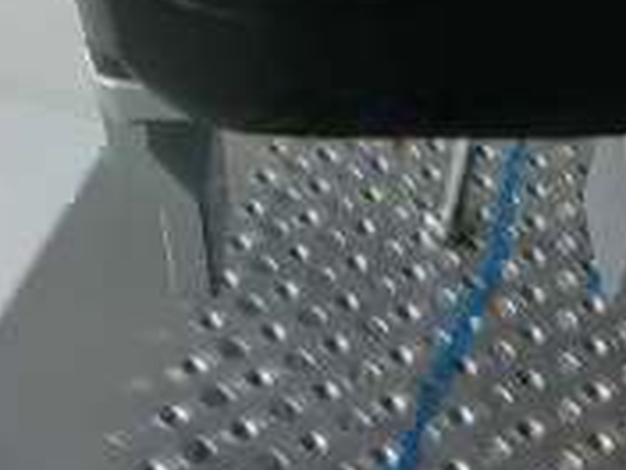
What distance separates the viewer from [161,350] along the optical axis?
0.326 metres

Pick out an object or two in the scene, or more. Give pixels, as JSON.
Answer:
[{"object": "blue cable", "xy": [453, 350]}]

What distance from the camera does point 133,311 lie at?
1.109 ft

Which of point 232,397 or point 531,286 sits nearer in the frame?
point 232,397

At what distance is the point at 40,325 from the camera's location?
33.0cm

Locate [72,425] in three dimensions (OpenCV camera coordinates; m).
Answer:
(-0.066, 0.052, 0.301)

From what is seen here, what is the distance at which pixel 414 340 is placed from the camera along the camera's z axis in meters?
0.338

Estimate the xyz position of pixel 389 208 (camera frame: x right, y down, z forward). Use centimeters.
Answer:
(2.8, -1.0, 39.0)

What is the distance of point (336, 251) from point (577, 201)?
3.95 inches

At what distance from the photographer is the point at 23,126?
1.587m

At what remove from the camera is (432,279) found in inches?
14.26

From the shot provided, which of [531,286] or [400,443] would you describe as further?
[531,286]

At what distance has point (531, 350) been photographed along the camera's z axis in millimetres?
340

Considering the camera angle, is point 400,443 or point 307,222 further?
point 307,222

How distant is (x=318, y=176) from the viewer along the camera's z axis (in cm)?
40.2

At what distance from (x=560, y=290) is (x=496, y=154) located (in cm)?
7.7

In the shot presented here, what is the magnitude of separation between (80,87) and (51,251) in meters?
1.292
